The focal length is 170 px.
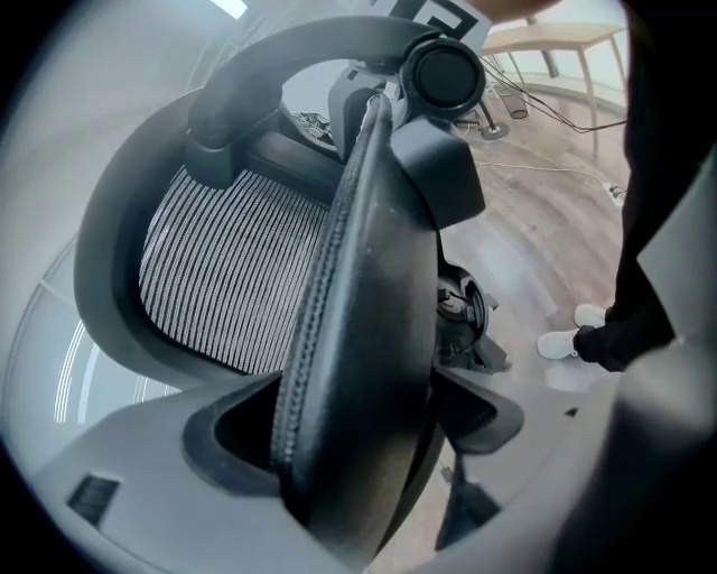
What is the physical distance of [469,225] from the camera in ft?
3.130

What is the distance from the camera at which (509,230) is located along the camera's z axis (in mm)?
750

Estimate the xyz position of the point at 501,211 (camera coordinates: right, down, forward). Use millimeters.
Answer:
(869, -464, 802)

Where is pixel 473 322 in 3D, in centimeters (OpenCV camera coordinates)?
(23.2, 7.2, 30.2)

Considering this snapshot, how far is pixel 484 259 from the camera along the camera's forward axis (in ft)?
2.754

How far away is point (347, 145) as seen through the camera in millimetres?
164

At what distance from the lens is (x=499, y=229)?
2.619 ft

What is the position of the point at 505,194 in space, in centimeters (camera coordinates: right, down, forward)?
(92.9, -58.7, 79.0)

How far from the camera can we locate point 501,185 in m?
0.820

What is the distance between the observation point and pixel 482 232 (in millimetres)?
880

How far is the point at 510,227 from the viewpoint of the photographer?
0.746 m

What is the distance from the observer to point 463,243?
967 millimetres
